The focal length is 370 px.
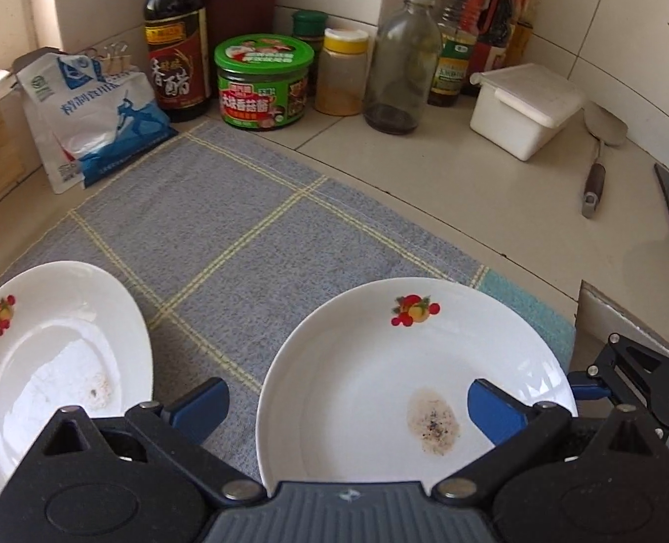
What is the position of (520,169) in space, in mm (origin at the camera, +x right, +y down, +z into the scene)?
(216, -123, 383)

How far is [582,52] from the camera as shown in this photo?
51.8 centimetres

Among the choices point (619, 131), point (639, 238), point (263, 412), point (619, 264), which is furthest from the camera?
point (619, 131)

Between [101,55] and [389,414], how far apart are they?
0.419m

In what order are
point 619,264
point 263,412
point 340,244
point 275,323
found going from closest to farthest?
point 263,412
point 275,323
point 340,244
point 619,264

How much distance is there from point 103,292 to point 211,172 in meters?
0.157

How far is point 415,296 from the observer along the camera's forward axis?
223 millimetres

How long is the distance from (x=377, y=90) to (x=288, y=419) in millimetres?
326

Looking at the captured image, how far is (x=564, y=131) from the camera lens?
0.487 m

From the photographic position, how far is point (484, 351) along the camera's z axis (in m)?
0.218

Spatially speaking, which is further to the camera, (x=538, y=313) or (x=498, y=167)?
(x=498, y=167)

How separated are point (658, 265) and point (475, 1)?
39.4 centimetres

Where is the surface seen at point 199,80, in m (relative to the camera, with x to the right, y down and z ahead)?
(-0.149, -0.210, 0.347)

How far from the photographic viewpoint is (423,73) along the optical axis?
0.328m

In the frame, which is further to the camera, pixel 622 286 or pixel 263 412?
pixel 622 286

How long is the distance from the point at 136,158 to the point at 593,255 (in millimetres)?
476

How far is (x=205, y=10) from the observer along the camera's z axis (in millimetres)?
308

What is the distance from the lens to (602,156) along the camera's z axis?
1.466ft

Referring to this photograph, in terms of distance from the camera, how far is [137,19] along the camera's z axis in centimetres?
32.8

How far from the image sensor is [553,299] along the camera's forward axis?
0.883ft

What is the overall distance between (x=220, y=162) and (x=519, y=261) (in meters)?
0.284

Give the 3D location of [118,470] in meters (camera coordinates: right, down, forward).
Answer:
(-0.044, 0.039, 0.057)
